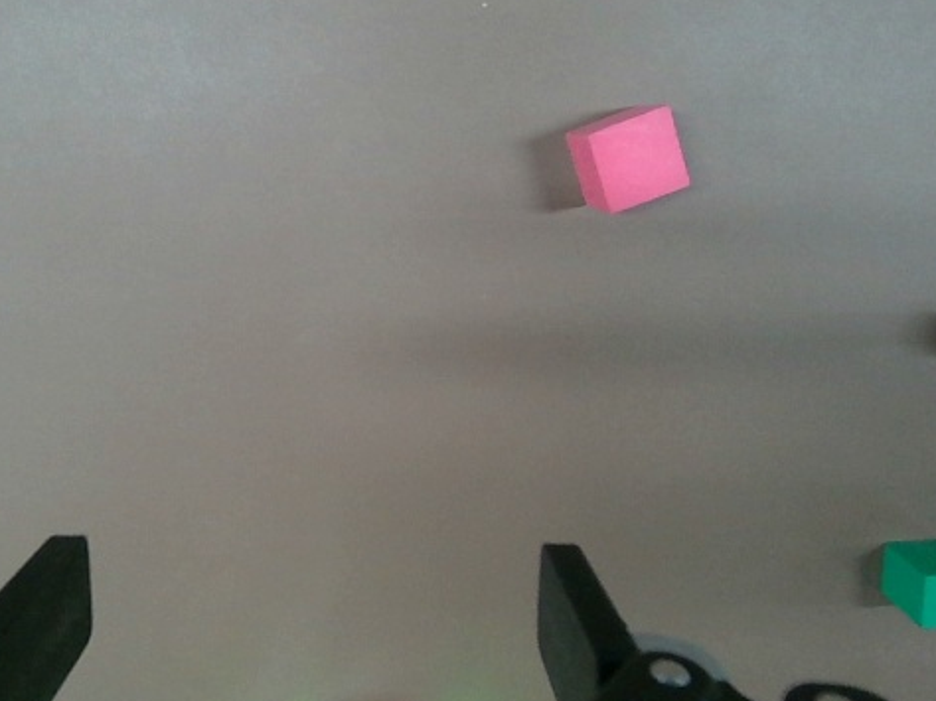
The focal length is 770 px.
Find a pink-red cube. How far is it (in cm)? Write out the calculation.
Position in the image: (626, 155)
Endpoints: (577, 174), (679, 144)
Size in pixels = sqrt((679 - 577)^2 + (174 - 144)^2) = 106 px
Real size: about 7.3 cm
Distance from the camera = focal length * real size / size in pixels = 770 * 7.3 / 106 = 53.0 cm
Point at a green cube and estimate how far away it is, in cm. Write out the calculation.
Position in the image: (935, 583)
Endpoints: (935, 540), (935, 626)
Size in pixels = 626 - 540 = 86 px
Real size: about 7.2 cm
Distance from the camera = focal length * real size / size in pixels = 770 * 7.2 / 86 = 64.5 cm
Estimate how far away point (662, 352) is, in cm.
62.6
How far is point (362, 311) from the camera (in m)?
0.619
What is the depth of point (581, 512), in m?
0.658
